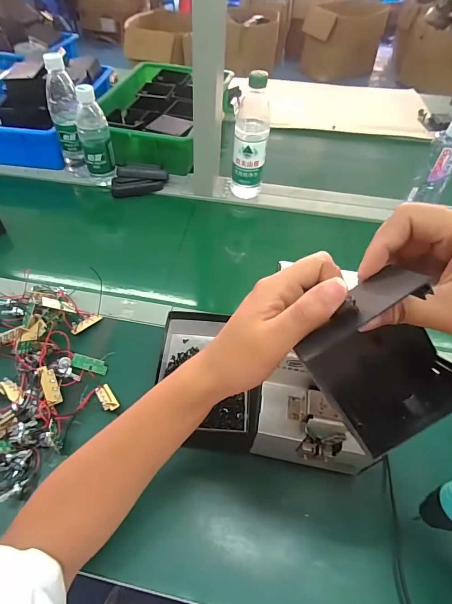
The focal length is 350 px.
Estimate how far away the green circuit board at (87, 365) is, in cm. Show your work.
Edge pixels: (70, 359), (107, 369)
True size ≈ 5.1 cm
Size in the image = √((107 − 70)² + (369 − 359)²) = 38 px
Distance = focal length × true size ÷ size in the image = 350 × 5.1 ÷ 38 = 47.0 cm
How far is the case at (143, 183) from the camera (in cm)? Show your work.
Edge pixels: (111, 181), (167, 181)
True size ≈ 12.1 cm
Size in the image = 167 − 111 = 56 px
Distance = focal length × true size ÷ size in the image = 350 × 12.1 ÷ 56 = 75.6 cm
